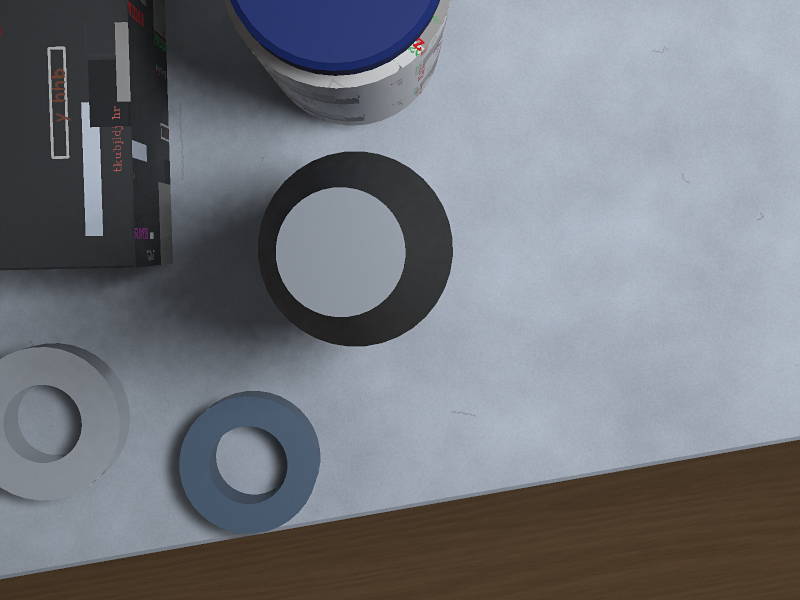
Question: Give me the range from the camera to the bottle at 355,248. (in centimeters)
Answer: 28.3 centimeters

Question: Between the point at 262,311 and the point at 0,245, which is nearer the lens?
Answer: the point at 0,245

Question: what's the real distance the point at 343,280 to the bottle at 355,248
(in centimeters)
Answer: 0.8 centimeters

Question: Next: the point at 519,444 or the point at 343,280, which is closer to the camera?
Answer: the point at 343,280

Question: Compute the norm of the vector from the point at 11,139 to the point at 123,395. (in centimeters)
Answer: 12.4 centimeters

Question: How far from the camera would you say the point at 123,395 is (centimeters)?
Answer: 51.2 centimeters

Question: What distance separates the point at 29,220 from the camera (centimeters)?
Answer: 44.0 centimeters

